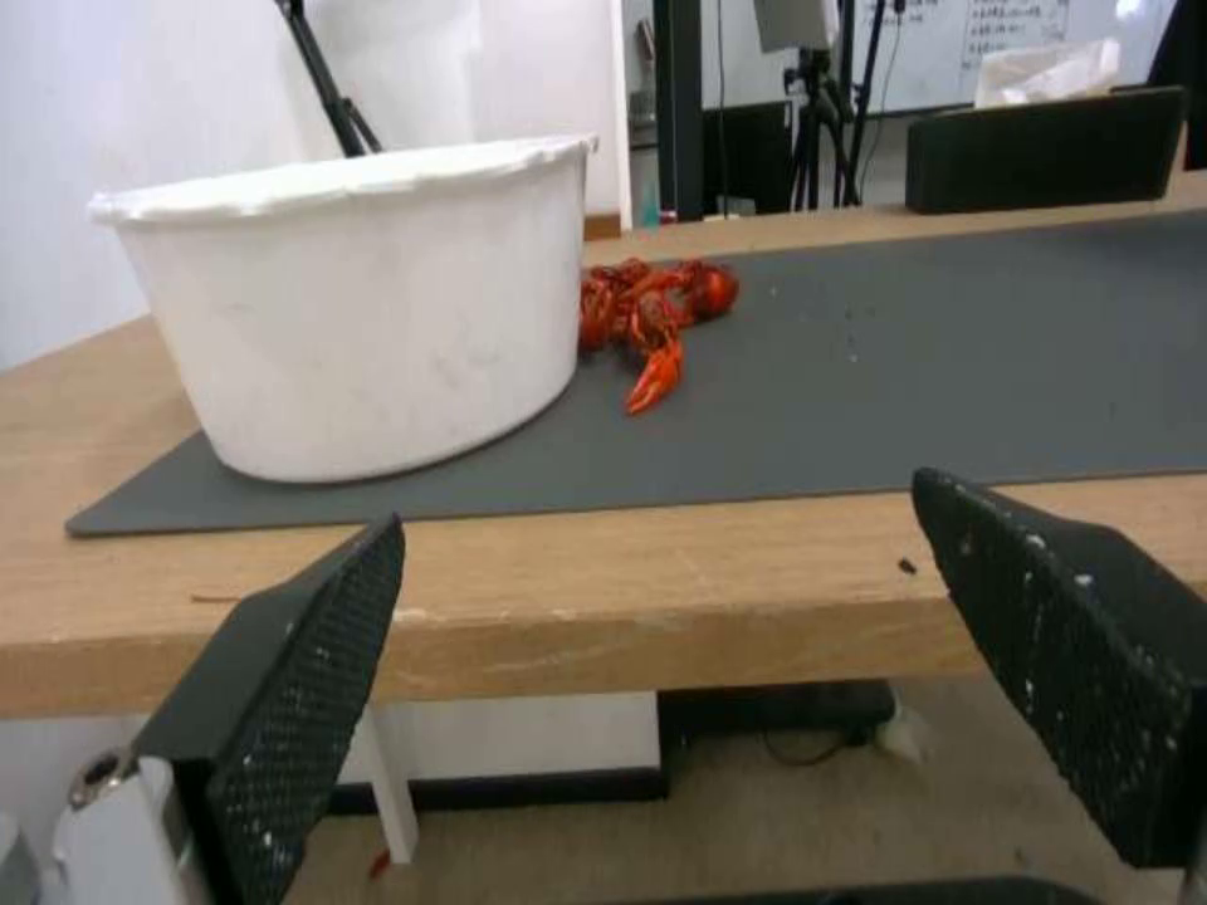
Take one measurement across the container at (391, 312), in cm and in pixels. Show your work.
True size ~ 17.1 cm
Edges: (166, 341), (577, 290)
Size in the image = sqrt((577 - 166)**2 + (341 - 290)**2) = 414 px
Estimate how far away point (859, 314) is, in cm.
37.6
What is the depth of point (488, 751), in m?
1.094
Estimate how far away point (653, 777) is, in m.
1.078
